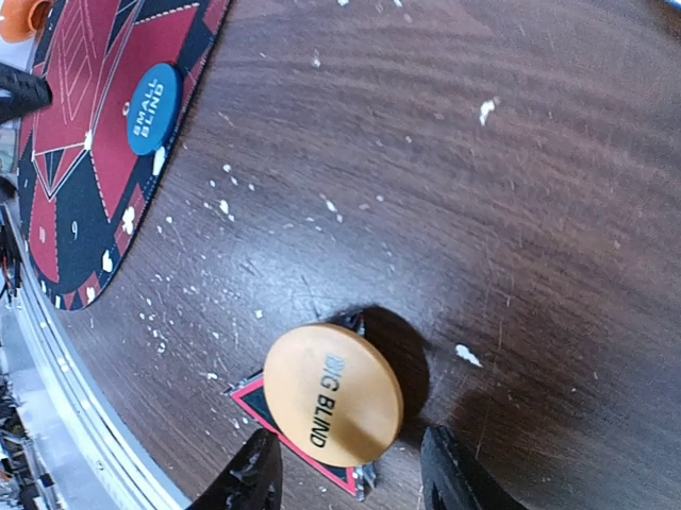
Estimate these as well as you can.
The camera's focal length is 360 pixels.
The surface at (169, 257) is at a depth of 15.8 cm.
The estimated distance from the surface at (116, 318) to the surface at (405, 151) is 19.9 cm.
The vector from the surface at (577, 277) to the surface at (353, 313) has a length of 6.7 cm.
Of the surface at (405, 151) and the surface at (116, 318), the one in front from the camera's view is the surface at (405, 151).
